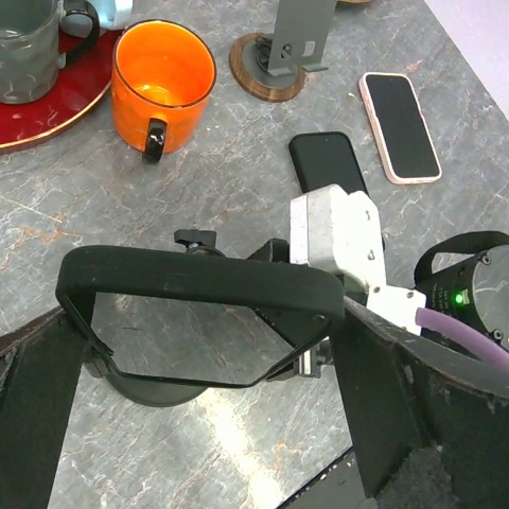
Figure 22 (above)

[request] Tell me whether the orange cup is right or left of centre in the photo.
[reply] Left
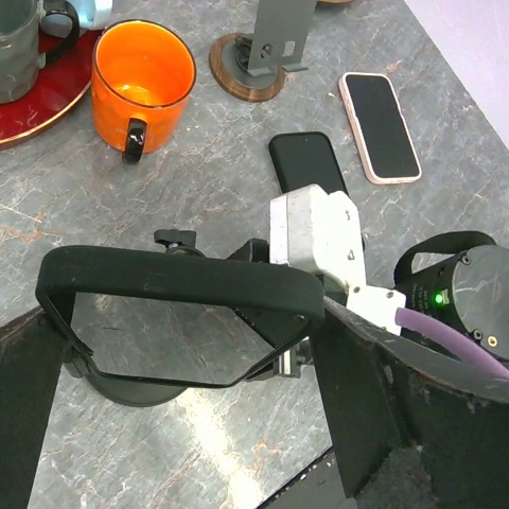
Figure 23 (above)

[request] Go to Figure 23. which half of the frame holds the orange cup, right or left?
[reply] Left
